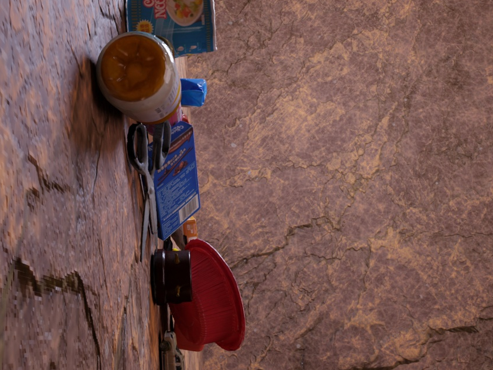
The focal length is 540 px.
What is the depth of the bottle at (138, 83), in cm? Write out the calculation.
Edge pixels: (144, 32), (144, 124)
Actual size ~ 9.0 cm
Apparent size = 124 - 32 = 92 px
Depth = focal length * actual size / apparent size = 540 * 9.0 / 92 = 52.8 cm
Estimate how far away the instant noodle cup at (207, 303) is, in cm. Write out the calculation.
Edge pixels: (200, 239), (200, 351)
Actual size ~ 18.7 cm
Apparent size = 351 - 239 = 112 px
Depth = focal length * actual size / apparent size = 540 * 18.7 / 112 = 90.2 cm
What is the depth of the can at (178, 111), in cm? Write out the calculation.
Edge pixels: (164, 36), (153, 135)
Actual size ~ 12.6 cm
Apparent size = sqrt((164 - 153)**2 + (135 - 36)**2) = 100 px
Depth = focal length * actual size / apparent size = 540 * 12.6 / 100 = 68.0 cm
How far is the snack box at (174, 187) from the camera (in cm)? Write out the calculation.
Edge pixels: (171, 127), (180, 227)
Actual size ~ 13.9 cm
Apparent size = sqrt((180 - 171)**2 + (227 - 127)**2) = 100 px
Depth = focal length * actual size / apparent size = 540 * 13.9 / 100 = 75.1 cm
